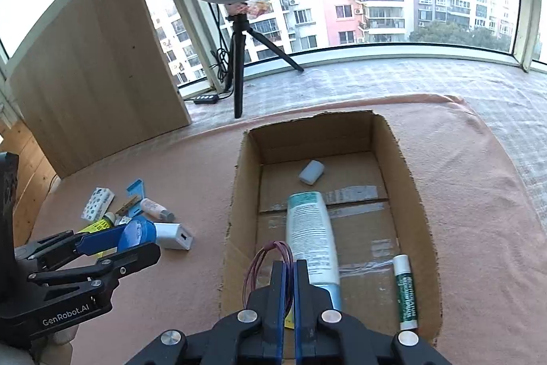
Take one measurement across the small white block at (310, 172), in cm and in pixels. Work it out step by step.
Real size ≈ 3.3 cm
Endpoints: (302, 182), (320, 162)
Apparent size = √((320 - 302)² + (182 - 162)²) = 27 px
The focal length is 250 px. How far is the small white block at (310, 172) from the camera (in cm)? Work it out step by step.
Depth = focal length · real size / apparent size = 250 · 3.3 / 27 = 30.6 cm
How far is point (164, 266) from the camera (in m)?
0.284
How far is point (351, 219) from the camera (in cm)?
26.3
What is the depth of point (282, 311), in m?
0.083
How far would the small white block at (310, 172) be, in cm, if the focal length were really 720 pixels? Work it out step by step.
Depth = focal length · real size / apparent size = 720 · 3.3 / 27 = 88.0 cm
